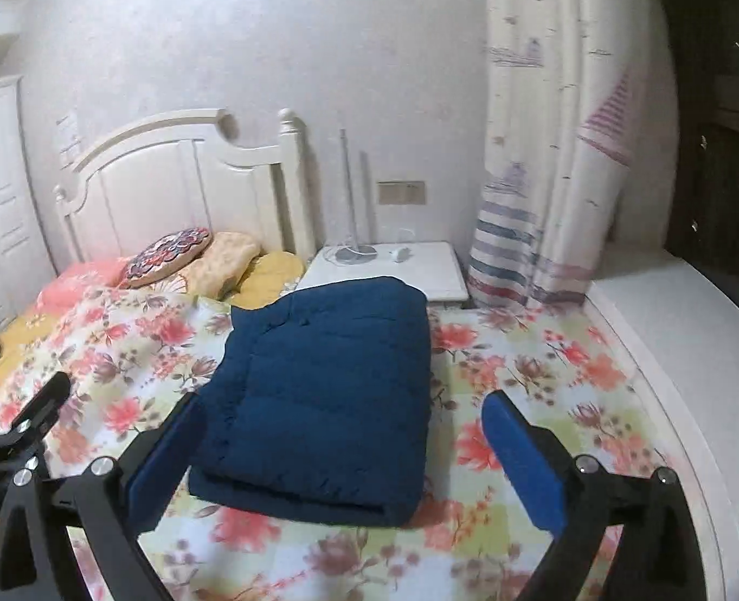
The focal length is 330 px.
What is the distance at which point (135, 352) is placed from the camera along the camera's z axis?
497mm

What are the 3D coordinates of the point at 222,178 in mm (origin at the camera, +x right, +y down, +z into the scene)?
(-538, -456, 1097)

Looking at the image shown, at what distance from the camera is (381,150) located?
41.39 inches

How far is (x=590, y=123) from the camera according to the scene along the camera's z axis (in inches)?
14.12

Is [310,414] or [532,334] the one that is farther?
[532,334]

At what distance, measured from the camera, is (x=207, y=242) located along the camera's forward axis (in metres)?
1.135

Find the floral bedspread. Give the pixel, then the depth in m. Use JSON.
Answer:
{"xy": [535, 378], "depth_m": 0.428}

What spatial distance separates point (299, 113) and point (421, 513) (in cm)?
115.0

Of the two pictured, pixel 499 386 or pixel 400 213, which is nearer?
pixel 499 386

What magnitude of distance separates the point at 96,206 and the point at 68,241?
406 mm

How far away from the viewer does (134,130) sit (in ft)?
3.234

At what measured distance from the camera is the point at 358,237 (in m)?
1.216

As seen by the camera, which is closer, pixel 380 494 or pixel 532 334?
pixel 380 494

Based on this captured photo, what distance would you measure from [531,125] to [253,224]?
98.8cm

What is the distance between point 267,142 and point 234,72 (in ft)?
1.024

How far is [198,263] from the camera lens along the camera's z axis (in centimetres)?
103.5

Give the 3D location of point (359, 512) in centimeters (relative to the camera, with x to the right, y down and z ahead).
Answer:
(-0.6, 20.1, 27.2)

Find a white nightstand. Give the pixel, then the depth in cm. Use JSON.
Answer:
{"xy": [400, 264], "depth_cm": 110.2}

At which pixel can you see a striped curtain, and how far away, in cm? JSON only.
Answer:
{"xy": [535, 189], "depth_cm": 73.8}

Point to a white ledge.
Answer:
(682, 335)

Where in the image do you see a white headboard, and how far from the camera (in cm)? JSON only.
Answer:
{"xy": [172, 183], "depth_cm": 111.4}

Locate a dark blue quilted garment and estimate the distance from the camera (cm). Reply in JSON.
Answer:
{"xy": [329, 395], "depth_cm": 33.9}

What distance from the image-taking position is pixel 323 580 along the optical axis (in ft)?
0.733
